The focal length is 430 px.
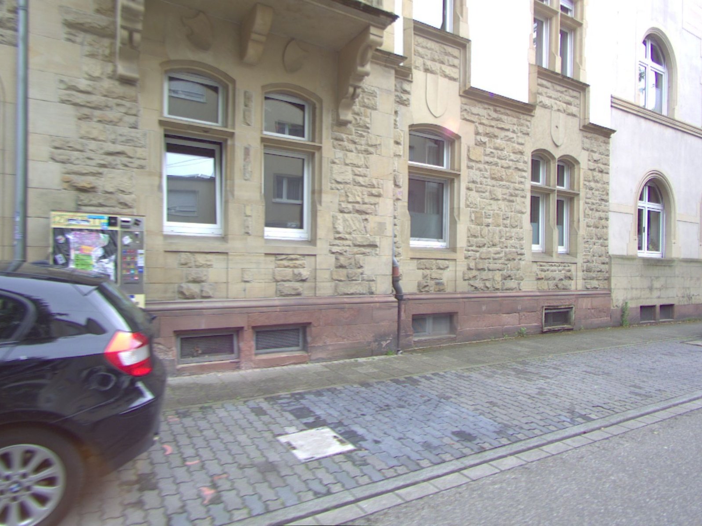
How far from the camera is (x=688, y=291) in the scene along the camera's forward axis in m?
13.1

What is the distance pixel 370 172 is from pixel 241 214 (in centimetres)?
220

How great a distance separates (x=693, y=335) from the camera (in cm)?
948

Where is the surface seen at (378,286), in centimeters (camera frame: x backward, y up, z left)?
(-686, -35, -43)

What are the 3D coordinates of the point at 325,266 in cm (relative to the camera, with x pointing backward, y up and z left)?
(-635, -4, 38)

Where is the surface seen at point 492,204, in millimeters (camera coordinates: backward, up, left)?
(-8658, 1099, -2767)

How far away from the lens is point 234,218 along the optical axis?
561cm

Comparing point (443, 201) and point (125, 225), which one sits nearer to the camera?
point (125, 225)

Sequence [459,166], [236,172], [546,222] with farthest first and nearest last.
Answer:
[546,222] → [459,166] → [236,172]

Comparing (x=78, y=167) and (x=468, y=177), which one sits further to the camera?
(x=468, y=177)

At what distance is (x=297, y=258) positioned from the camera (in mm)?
6128

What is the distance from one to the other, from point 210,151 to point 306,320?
2.63m

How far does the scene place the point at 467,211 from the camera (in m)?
8.25

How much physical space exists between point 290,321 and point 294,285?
0.48 metres

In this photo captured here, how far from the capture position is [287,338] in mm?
6097

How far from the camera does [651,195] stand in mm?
12873

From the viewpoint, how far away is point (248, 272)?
5.71 m

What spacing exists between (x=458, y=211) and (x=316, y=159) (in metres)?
3.14

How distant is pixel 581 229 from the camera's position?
1031 centimetres

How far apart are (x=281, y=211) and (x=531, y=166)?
564 cm

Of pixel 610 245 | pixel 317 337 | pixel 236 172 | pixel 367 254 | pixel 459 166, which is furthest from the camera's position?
pixel 610 245

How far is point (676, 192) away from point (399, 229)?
10.1m

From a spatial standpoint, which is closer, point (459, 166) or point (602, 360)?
point (602, 360)
